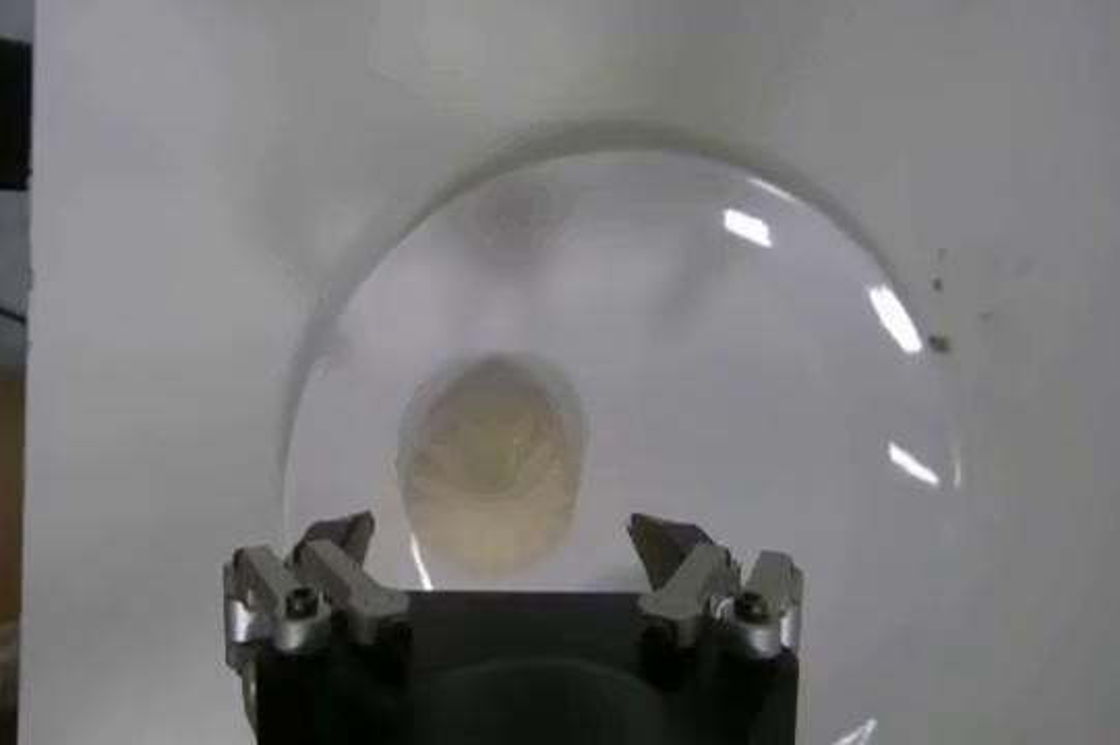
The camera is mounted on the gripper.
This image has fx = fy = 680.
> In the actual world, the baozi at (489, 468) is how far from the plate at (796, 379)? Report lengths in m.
0.164 meters
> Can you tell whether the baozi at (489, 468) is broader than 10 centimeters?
no
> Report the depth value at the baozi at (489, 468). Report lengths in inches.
11.0 inches
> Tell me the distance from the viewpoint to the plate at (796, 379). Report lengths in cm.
33.2 centimeters
